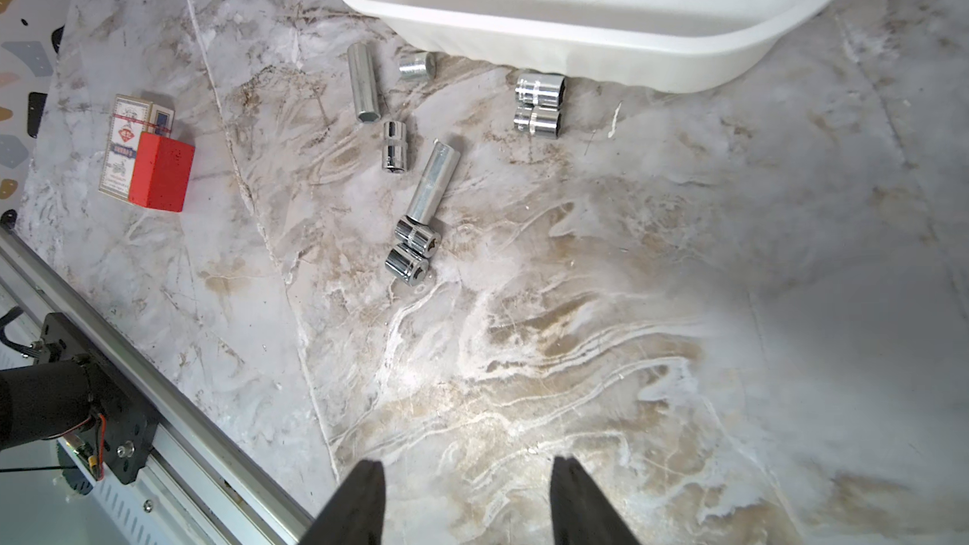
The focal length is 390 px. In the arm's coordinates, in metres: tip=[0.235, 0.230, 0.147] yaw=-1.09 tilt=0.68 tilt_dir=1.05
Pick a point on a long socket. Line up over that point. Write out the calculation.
Long socket: at (444, 157)
Where the gripper would land: (565, 377)
Error right in the picture ≈ -0.069 m
Error up in the picture ≈ 0.121 m
Picture right, in the arm's axes = (cos(yaw), sin(yaw)) = (cos(-1.09), sin(-1.09)) = (0.462, -0.887)
Picture up, in the arm's axes = (-sin(yaw), cos(yaw)) = (0.887, 0.462)
Move = error right · picture right + error up · picture up = -0.069 · (0.462, -0.887) + 0.121 · (0.887, 0.462) = (0.075, 0.117) m
Target = tip + move = (0.235, 0.230) + (0.075, 0.117) = (0.310, 0.347) m
Distance to move = √(0.075² + 0.117²) = 0.139 m
Lined up before the move (within 0.02 m)? 0.139 ≥ 0.02, so no
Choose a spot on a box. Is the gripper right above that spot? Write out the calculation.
Box: at (139, 116)
Where the gripper would land: (565, 377)
Error right in the picture ≈ -0.372 m
Error up in the picture ≈ 0.192 m
Picture right, in the arm's axes = (cos(yaw), sin(yaw)) = (cos(-1.09), sin(-1.09)) = (0.462, -0.887)
Picture up, in the arm's axes = (-sin(yaw), cos(yaw)) = (0.887, 0.462)
Move = error right · picture right + error up · picture up = -0.372 · (0.462, -0.887) + 0.192 · (0.887, 0.462) = (-0.002, 0.419) m
Target = tip + move = (0.235, 0.230) + (-0.002, 0.419) = (0.233, 0.649) m
Distance to move = √((-0.002)² + 0.419²) = 0.419 m
Lined up (within 0.02 m)? 0.419 ≥ 0.02, so no
